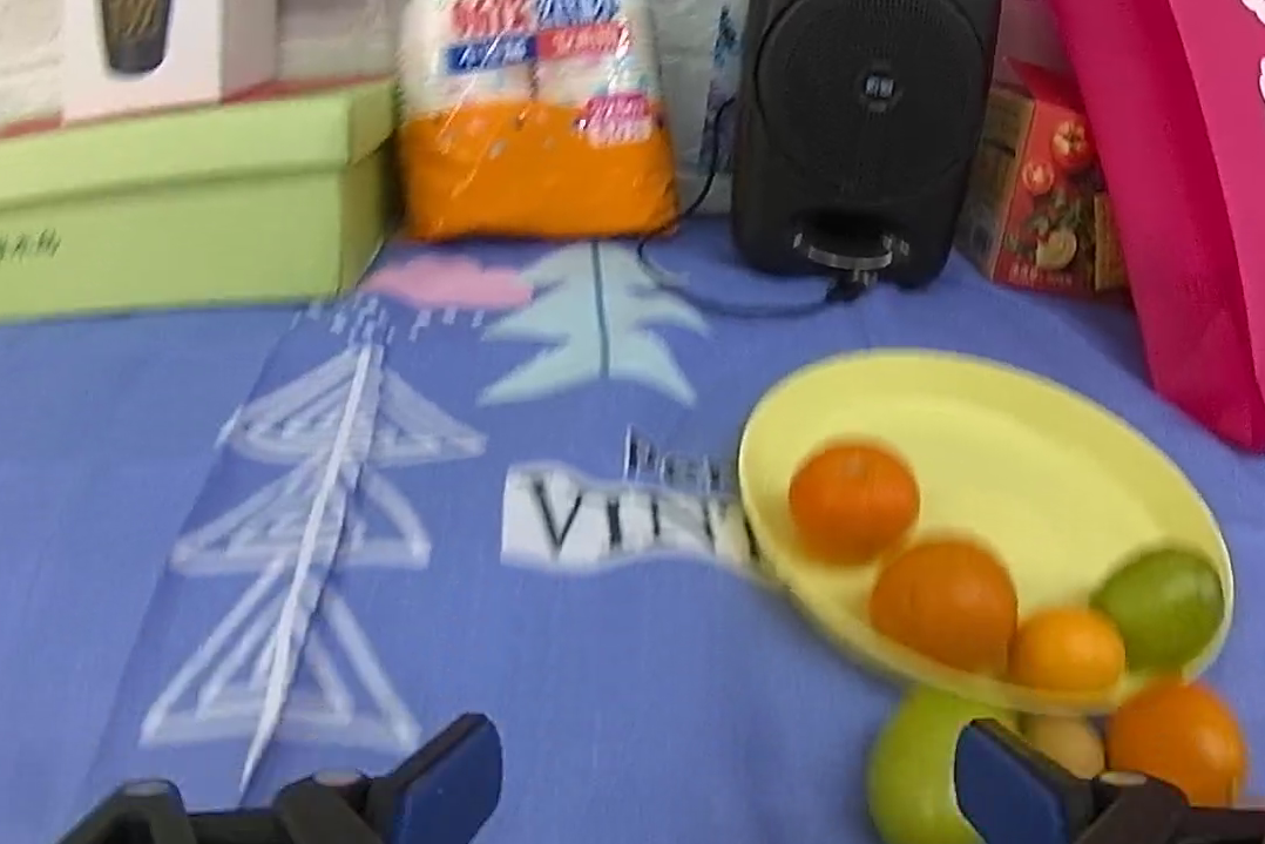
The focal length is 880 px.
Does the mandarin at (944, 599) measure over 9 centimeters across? No.
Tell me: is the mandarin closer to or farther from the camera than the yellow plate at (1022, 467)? Closer.
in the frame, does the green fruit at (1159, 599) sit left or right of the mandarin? Right.
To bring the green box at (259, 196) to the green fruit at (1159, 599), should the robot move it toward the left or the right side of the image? Right.
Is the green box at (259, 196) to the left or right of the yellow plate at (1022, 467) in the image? Left.
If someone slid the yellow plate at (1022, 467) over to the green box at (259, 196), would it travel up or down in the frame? Up.
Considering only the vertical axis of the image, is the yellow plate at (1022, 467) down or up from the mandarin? Up.
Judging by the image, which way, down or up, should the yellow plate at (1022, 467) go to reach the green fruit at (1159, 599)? Down.
